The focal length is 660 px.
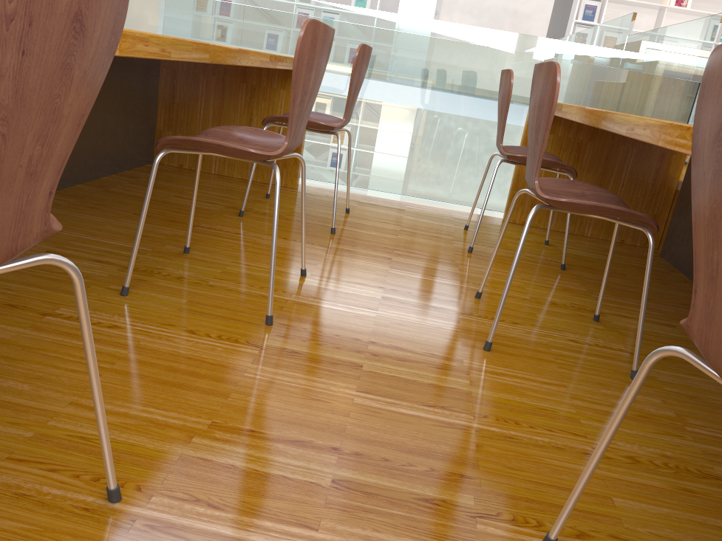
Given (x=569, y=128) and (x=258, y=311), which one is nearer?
(x=258, y=311)

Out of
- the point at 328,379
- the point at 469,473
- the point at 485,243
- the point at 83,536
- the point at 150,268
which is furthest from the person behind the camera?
the point at 485,243

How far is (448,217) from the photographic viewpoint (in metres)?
3.15

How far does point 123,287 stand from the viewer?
1565 millimetres

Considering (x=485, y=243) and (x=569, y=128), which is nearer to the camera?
(x=485, y=243)

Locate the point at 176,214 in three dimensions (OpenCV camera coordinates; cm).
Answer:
(-67, -20, 237)

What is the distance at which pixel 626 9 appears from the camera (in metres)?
11.6

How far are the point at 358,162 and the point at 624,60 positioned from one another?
2.37 meters

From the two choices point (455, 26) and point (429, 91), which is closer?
point (429, 91)

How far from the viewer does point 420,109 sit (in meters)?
3.19

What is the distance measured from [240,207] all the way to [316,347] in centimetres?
130

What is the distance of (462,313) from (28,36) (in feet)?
4.86

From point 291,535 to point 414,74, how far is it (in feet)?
8.62

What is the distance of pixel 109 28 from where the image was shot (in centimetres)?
65

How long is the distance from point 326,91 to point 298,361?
208 cm

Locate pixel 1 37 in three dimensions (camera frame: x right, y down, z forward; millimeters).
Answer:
(-269, -174, 487)

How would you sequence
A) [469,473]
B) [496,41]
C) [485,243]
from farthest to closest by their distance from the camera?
1. [496,41]
2. [485,243]
3. [469,473]

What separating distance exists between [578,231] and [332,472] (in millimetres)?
2530

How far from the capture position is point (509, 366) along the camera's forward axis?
1.55 metres

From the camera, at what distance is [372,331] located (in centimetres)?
162

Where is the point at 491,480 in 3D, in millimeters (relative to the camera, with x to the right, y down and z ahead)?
(216, 348, 1083)

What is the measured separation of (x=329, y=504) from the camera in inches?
37.7

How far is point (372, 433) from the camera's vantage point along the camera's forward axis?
116cm
